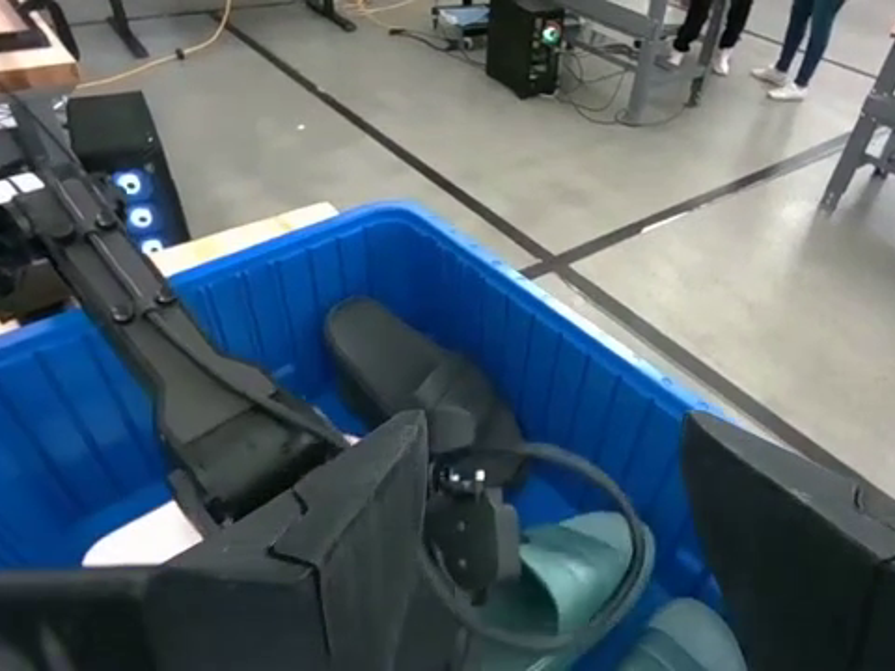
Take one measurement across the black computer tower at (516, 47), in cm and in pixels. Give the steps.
Real size ≈ 47.9 cm
Edges: (486, 46), (563, 51)
Apparent size = sqrt((563 - 486)^2 + (51 - 46)^2) = 77 px
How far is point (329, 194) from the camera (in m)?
2.67
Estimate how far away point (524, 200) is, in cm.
275.9
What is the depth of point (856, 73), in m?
4.41
